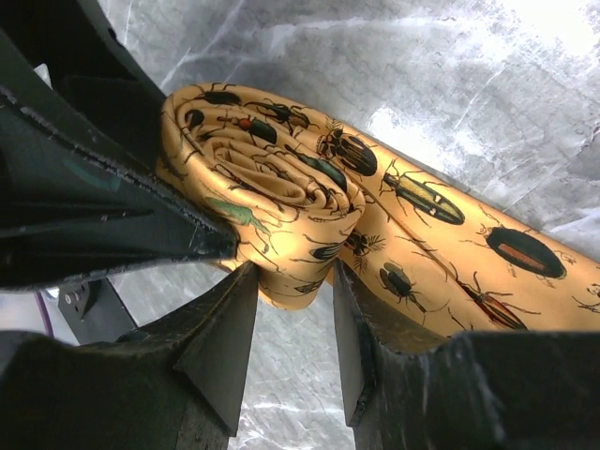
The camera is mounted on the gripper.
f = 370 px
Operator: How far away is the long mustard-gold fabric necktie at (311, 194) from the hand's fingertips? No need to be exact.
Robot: roughly 0.03 metres
